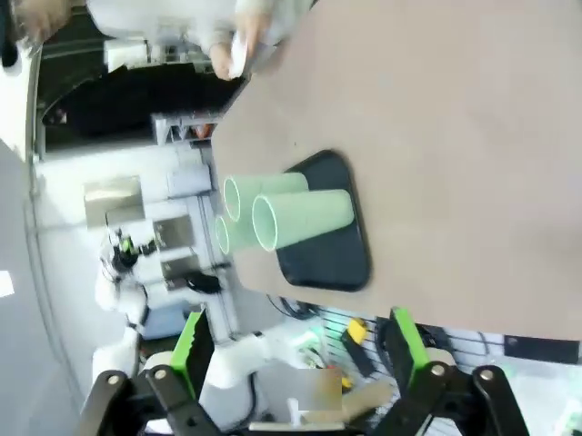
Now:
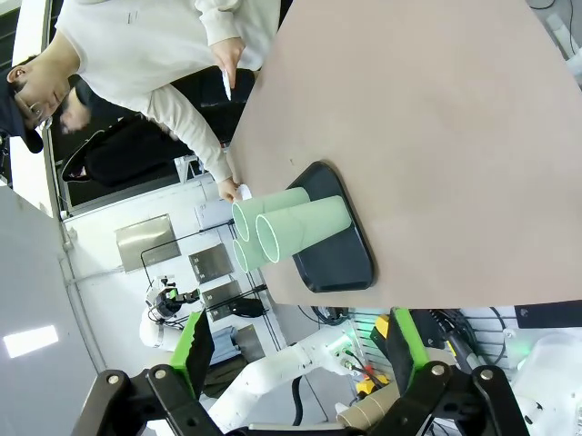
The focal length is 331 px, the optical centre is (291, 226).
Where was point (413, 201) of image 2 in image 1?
[431, 211]
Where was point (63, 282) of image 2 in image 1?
[24, 230]
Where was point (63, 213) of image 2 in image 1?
[35, 157]
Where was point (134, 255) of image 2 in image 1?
[99, 213]
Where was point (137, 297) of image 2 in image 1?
[96, 255]
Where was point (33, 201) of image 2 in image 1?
[8, 142]
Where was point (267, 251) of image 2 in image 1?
[260, 235]
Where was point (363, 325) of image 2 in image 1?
[332, 325]
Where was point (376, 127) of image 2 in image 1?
[406, 127]
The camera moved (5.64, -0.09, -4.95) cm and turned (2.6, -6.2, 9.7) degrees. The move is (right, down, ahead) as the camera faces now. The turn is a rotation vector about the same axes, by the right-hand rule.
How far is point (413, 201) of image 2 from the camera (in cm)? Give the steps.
Match in image 1: (431, 211)
Lens distortion: too large to triangulate
Depth ≈ 45.0 cm
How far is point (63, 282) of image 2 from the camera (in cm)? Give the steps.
Match in image 1: (24, 230)
Lens distortion: too large to triangulate
Depth ≈ 324.1 cm
